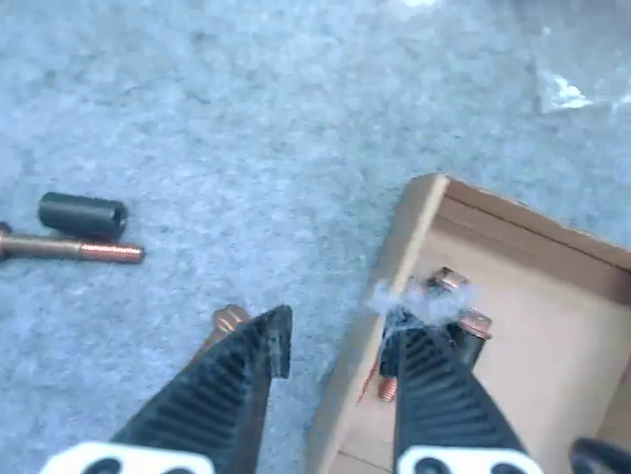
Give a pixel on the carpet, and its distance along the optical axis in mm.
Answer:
(197, 98), 221 mm

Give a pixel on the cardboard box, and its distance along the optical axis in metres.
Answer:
[414,222], 0.182 metres

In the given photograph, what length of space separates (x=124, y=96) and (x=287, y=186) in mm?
90

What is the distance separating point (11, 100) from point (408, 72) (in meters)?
0.196

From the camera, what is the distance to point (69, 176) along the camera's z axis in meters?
0.221

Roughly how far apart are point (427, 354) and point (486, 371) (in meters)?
0.149

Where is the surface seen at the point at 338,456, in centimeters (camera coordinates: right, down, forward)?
(0.6, 11.6, 23.8)

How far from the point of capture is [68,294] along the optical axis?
22.5 cm

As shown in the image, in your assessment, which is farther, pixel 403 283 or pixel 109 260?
pixel 109 260

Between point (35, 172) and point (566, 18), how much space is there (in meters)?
0.276

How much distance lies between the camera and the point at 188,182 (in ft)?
0.733

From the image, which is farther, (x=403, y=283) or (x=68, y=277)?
(x=68, y=277)

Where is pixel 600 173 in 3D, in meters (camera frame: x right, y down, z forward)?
(0.142, -0.033, 0.231)

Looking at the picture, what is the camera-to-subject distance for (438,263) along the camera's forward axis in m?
0.230

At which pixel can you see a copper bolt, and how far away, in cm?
(230, 318), 21.7 cm

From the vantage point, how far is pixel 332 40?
0.727ft

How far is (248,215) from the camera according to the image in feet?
0.741

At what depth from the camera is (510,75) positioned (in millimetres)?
226

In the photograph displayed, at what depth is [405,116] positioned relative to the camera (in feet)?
0.740
